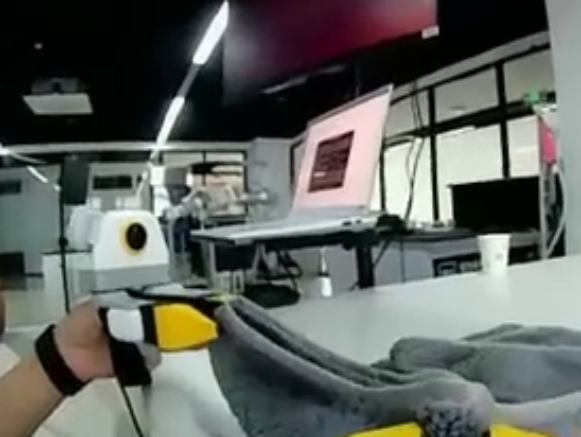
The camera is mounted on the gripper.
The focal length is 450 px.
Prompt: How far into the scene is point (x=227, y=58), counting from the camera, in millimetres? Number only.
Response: 1069

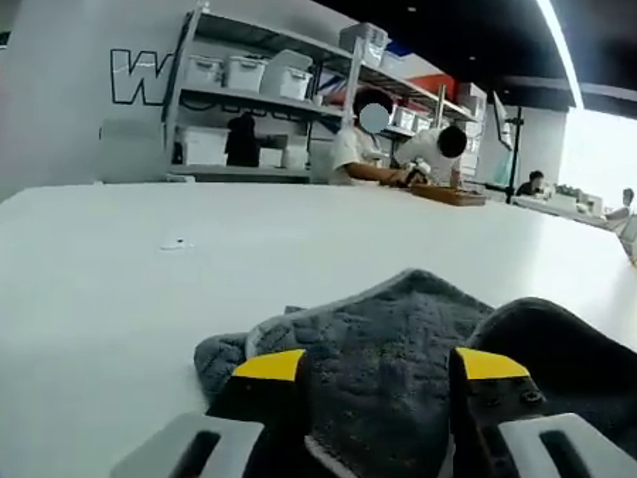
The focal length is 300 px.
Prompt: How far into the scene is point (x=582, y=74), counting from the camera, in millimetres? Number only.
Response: 2702

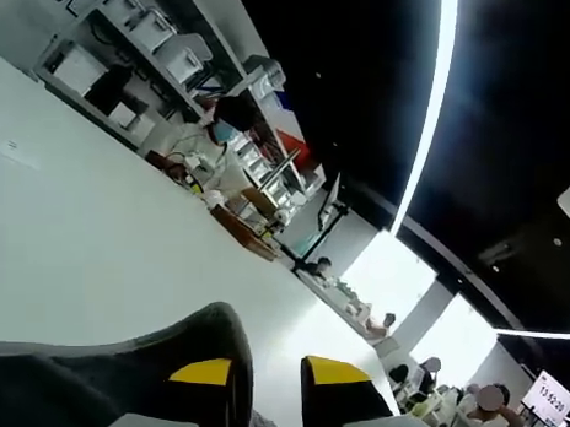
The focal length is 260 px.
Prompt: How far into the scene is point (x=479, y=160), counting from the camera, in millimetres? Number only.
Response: 2341

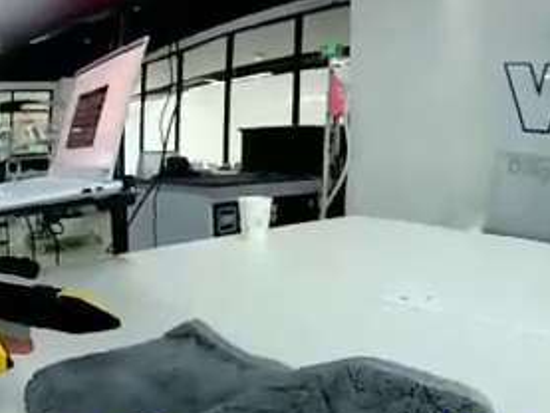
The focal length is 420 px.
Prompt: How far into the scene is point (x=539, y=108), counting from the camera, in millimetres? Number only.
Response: 2181

